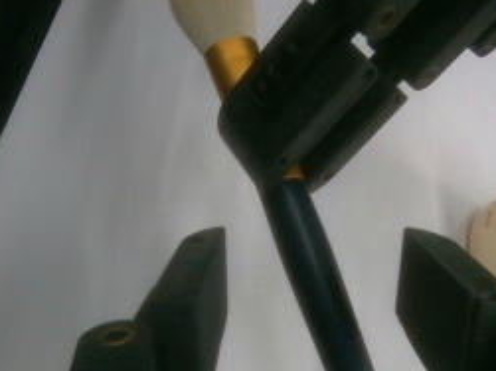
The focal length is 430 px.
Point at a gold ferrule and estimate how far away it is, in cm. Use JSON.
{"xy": [232, 54], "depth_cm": 11.8}
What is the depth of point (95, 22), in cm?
17.0
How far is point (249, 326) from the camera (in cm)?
17.5
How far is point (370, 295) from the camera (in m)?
0.224
